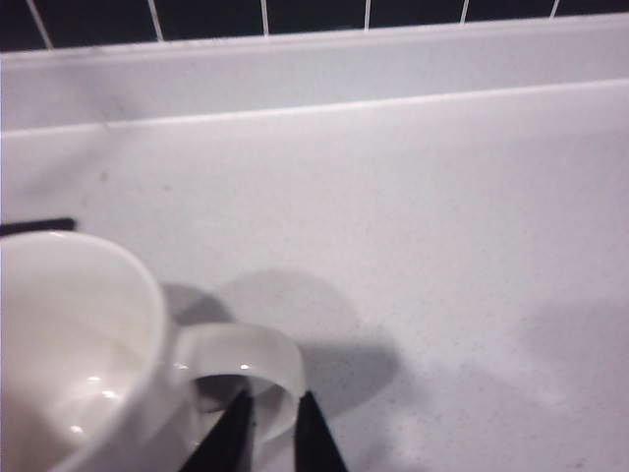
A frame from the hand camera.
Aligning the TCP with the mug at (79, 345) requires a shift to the left.
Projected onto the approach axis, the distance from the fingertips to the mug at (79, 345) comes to 65 millimeters.
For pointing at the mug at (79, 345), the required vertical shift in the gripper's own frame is down.
